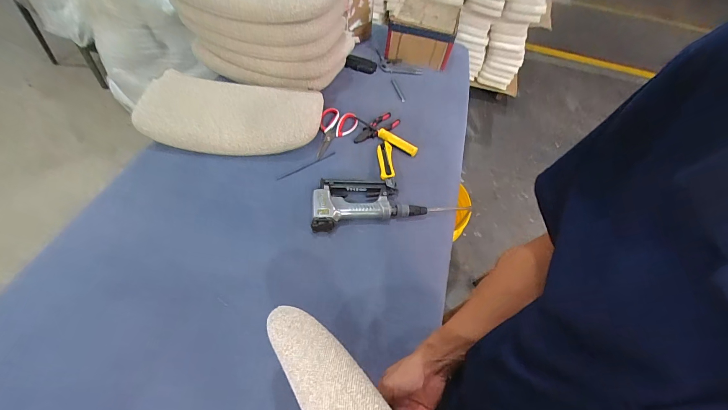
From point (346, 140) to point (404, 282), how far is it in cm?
40.8

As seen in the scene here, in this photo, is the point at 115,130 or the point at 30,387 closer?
the point at 30,387

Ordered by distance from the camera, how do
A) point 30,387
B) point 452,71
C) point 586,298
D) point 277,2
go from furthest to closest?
1. point 452,71
2. point 277,2
3. point 30,387
4. point 586,298

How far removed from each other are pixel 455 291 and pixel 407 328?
945 mm

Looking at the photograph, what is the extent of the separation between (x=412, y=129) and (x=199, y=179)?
0.57 meters

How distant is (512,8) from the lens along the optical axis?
5.368ft

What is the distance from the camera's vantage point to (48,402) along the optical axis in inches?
18.79

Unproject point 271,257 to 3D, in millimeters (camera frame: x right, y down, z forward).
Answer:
(-183, 103, 638)

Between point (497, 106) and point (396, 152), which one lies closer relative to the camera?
point (396, 152)

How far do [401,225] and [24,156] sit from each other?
209.7 cm

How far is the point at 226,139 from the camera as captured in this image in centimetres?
77.0

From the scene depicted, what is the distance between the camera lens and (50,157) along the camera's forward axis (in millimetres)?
1695

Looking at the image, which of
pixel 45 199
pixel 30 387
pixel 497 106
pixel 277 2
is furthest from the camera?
pixel 497 106

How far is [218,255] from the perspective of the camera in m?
0.63

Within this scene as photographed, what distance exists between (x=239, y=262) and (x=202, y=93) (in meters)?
0.48

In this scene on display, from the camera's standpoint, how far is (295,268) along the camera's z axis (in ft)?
2.09

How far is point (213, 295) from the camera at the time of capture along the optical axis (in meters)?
0.59

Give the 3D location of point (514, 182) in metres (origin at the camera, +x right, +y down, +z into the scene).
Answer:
(0.850, -0.126, 1.815)

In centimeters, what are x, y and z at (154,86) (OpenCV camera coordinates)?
(-54.2, -30.7, 83.2)

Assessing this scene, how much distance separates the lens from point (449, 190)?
85.5 centimetres

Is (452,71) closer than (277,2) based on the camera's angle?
No

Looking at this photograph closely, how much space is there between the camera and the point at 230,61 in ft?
3.08

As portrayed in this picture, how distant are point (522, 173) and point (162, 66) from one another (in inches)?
76.29
